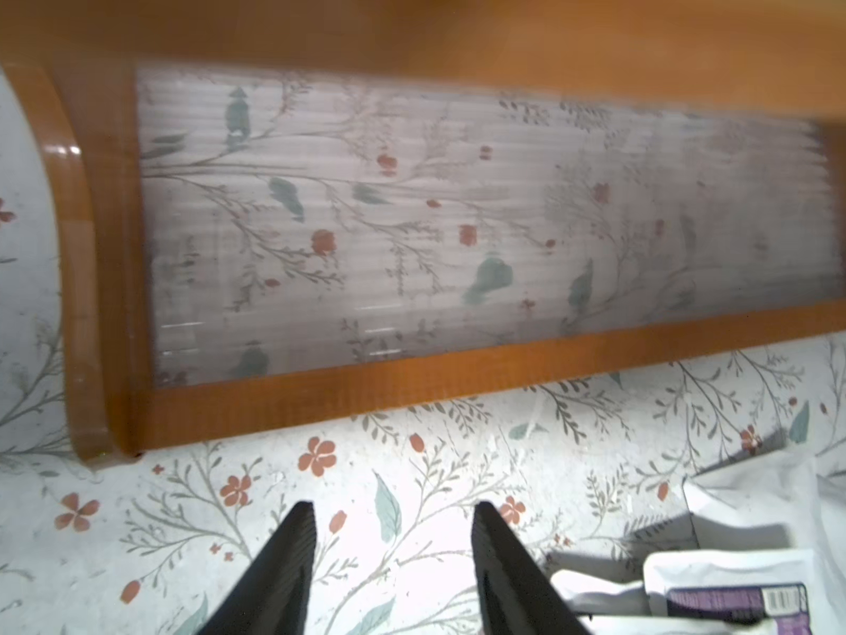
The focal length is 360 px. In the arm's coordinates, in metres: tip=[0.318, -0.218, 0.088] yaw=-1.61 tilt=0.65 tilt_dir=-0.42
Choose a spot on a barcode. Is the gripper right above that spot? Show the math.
Barcode: pixel (784, 600)
Where the gripper would land: (346, 453)
Offset right in the image ~ 0.238 m
Offset up in the image ~ -0.082 m
Image right, in the arm's axes = (cos(yaw), sin(yaw)) = (cos(-1.61), sin(-1.61)) = (-0.039, -0.999)
Image up, in the arm's axes = (-sin(yaw), cos(yaw)) = (0.999, -0.039)
Move = offset right * image right + offset up * image up = 0.238 * (-0.039, -0.999) + (-0.082) * (0.999, -0.039) = (-0.091, -0.235) m
New position = tip + move = (0.318, -0.218) + (-0.091, -0.235) = (0.227, -0.453) m
Distance to move = sqrt((-0.091)**2 + (-0.235)**2) = 0.252 m
Lined up (within 0.02 m)? 0.252 >= 0.02, so no
